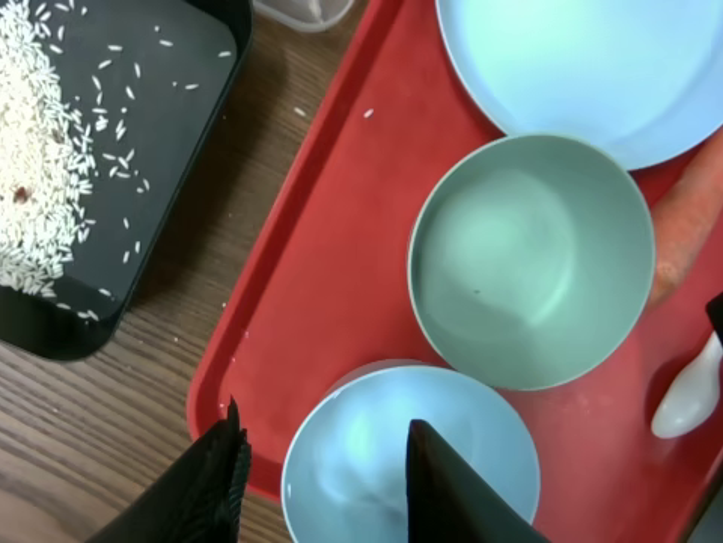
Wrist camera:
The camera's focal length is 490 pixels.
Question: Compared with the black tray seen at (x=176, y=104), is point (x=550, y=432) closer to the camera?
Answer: nope

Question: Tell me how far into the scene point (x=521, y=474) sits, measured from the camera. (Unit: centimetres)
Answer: 25.3

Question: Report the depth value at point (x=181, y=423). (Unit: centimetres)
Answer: 26.0

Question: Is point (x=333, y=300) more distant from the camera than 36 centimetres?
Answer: nope

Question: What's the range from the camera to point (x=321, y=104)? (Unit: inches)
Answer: 9.4

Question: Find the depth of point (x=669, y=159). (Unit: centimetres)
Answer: 26.5

